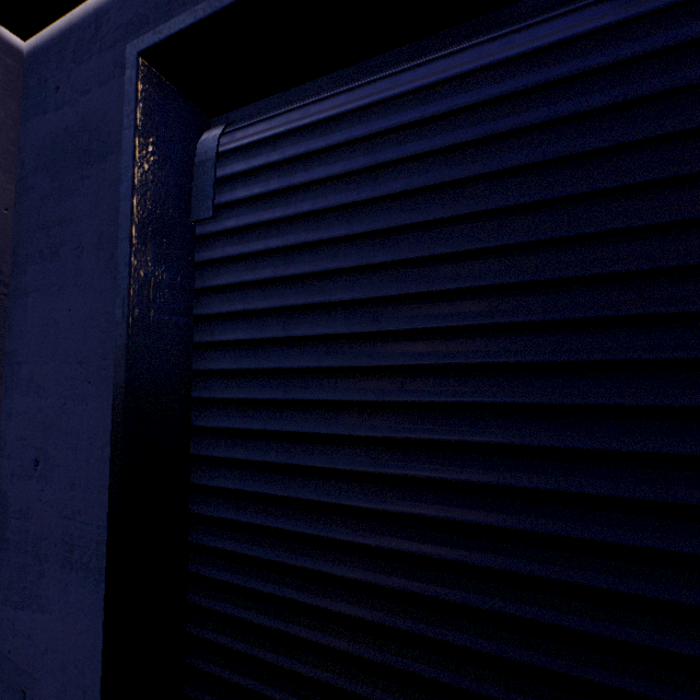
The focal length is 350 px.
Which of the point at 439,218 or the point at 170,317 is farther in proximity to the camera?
the point at 170,317

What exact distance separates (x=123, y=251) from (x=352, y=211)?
0.99 metres

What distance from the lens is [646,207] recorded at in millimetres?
1065

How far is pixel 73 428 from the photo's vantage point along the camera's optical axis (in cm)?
161

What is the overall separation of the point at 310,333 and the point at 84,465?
1171 millimetres

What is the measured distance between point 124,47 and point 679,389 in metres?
2.61

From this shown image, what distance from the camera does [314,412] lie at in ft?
4.78

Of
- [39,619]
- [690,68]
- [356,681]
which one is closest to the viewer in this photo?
[690,68]

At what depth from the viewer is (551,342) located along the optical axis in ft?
3.74

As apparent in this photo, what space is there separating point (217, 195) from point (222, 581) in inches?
72.0

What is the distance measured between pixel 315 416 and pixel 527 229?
41.3 inches

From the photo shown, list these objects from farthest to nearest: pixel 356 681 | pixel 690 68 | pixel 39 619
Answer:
pixel 39 619 → pixel 356 681 → pixel 690 68

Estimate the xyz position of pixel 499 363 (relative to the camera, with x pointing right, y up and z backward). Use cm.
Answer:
(51, -5, -120)

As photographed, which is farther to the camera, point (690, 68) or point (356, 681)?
point (356, 681)

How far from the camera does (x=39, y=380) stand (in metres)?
1.73

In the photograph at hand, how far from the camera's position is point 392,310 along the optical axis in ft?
4.45

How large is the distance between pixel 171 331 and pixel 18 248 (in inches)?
43.2

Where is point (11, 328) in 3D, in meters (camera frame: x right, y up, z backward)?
(-1.80, 0.11, -1.87)

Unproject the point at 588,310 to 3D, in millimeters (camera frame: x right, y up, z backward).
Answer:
(755, 126, -1105)

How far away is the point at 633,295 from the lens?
1.06 m

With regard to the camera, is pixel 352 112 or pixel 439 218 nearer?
pixel 439 218

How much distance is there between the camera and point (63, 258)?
172cm

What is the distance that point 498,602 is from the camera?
1150 mm
